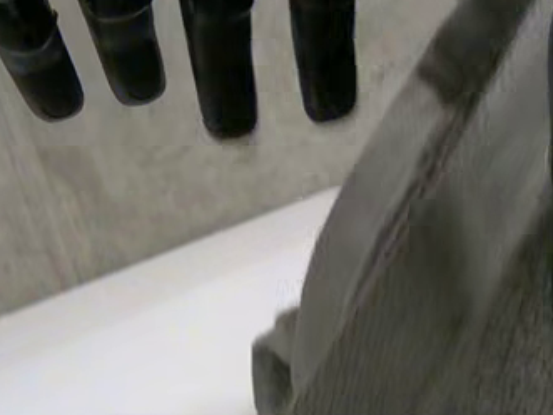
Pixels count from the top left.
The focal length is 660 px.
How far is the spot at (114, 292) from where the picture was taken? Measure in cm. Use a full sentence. The spot at (114, 292) is at a depth of 56 centimetres.
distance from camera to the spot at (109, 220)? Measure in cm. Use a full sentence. The estimated depth of the spot at (109, 220) from the camera is 62 centimetres.
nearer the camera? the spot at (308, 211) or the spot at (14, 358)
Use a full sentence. Between the spot at (308, 211) and the spot at (14, 358), the one that comes first in depth is the spot at (14, 358).
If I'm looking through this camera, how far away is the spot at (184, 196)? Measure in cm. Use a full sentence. In camera coordinates, the spot at (184, 196) has a depth of 66 centimetres.
